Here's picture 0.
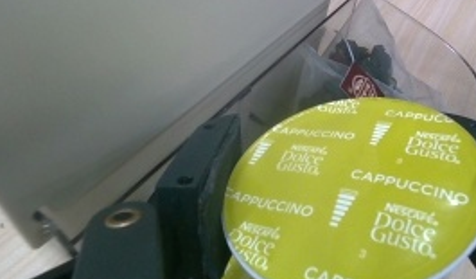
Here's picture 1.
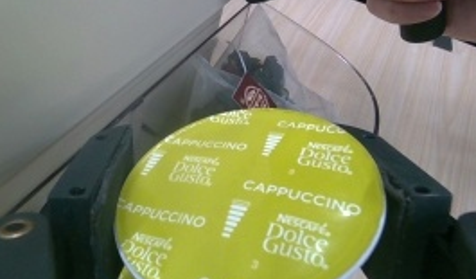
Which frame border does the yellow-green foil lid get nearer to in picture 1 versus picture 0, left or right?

left

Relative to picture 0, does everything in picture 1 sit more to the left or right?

left

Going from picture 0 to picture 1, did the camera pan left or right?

right

